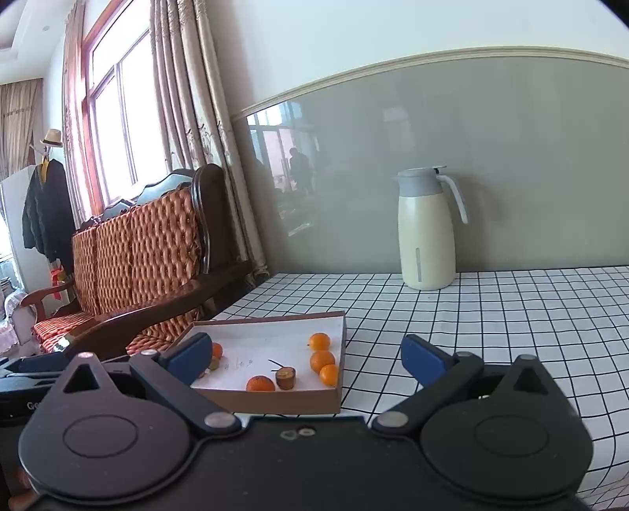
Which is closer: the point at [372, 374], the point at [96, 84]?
The point at [372, 374] is the nearer one.
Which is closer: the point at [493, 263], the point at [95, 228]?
The point at [493, 263] is the nearer one.
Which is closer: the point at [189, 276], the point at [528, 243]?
The point at [528, 243] is the nearer one.
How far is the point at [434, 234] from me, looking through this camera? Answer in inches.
23.5 inches, roughly.
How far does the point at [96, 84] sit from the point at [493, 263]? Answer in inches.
roughly 100.2 inches
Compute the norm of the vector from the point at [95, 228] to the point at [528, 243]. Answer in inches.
Approximately 77.3 inches.
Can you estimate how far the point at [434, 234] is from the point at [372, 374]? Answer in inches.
Roughly 13.5 inches.
